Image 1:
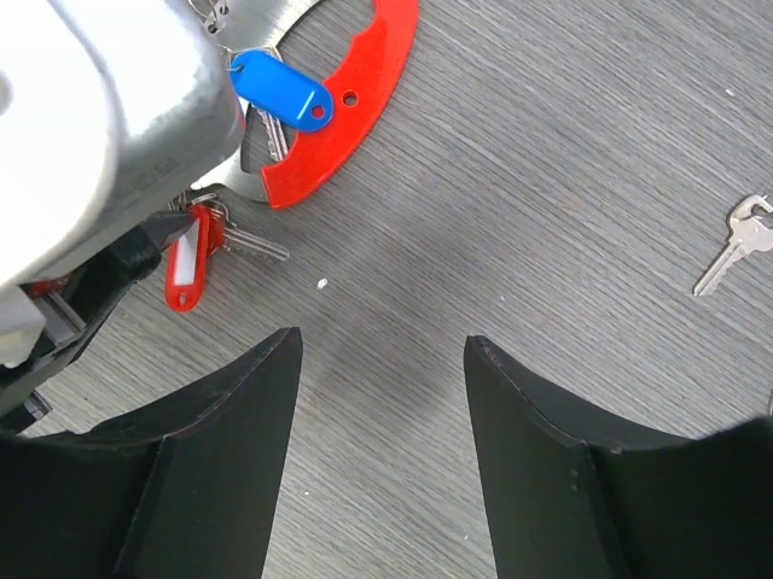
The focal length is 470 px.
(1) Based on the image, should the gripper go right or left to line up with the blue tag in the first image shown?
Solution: left
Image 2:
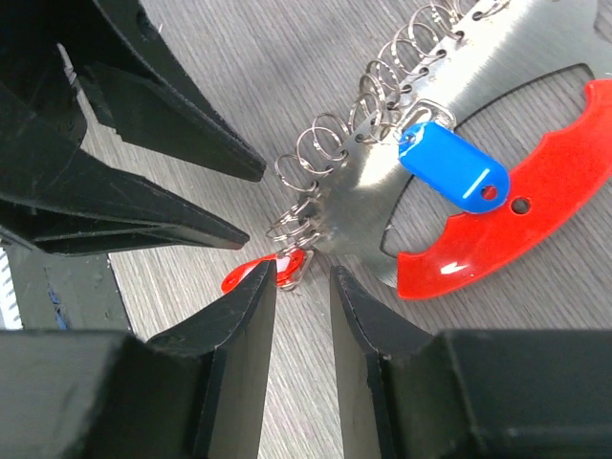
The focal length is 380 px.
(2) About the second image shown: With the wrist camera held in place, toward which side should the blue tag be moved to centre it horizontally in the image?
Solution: left
